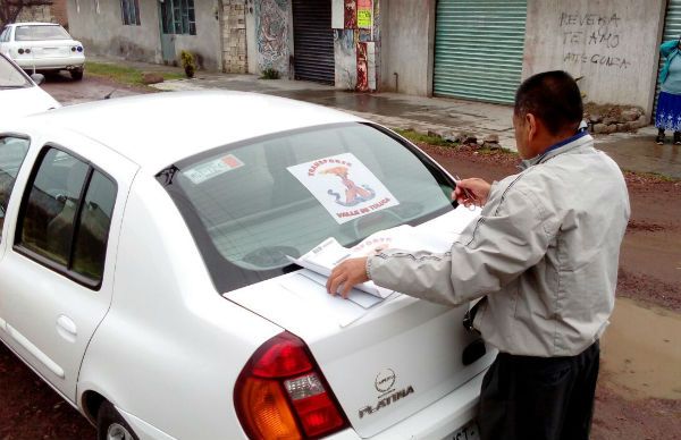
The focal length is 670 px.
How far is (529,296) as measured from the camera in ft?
6.91

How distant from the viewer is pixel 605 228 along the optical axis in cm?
210

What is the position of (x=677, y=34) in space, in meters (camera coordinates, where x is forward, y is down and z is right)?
(10.98, -3.05, 5.54)

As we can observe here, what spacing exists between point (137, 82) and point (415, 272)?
1866 centimetres

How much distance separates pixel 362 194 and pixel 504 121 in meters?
9.92

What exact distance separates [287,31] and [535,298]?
17.6m

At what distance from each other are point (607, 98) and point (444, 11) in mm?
4492

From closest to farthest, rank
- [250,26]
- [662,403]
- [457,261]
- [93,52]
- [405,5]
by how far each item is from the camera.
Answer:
[457,261] < [662,403] < [405,5] < [250,26] < [93,52]

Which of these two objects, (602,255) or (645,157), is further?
(645,157)

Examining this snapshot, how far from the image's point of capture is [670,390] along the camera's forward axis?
12.1 feet

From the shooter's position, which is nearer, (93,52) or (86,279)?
(86,279)

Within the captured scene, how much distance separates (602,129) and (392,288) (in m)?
9.94

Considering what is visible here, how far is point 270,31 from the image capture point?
19.0 meters

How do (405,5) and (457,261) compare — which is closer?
(457,261)

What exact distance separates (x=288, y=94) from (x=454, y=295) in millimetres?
14586

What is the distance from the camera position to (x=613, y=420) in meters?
3.42

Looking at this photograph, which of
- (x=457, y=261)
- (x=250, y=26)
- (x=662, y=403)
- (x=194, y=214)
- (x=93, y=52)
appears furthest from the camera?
(x=93, y=52)

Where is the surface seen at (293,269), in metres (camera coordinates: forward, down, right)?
(2.41, 0.18, -0.17)

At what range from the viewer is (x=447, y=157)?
9625mm

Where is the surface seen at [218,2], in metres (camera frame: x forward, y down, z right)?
(20.64, -6.73, -3.78)

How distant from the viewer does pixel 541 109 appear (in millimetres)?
2129

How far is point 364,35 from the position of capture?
51.6ft

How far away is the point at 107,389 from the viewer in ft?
8.11
